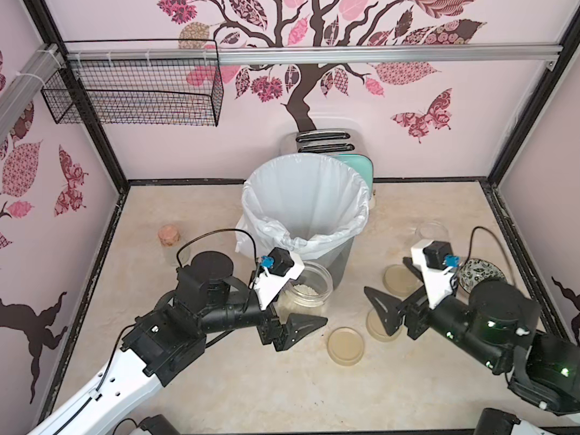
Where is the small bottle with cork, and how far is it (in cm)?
(168, 234), 96.7 cm
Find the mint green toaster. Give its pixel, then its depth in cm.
(348, 146), 107.5 cm
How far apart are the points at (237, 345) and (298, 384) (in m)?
0.167
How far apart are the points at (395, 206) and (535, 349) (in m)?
0.709
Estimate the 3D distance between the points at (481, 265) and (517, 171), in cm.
39.4
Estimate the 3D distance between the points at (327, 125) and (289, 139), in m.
0.123
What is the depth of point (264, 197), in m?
0.921
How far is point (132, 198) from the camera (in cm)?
121.9
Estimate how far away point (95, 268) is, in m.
1.093
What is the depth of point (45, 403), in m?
0.868
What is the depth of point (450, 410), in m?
0.819
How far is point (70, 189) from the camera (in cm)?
99.6
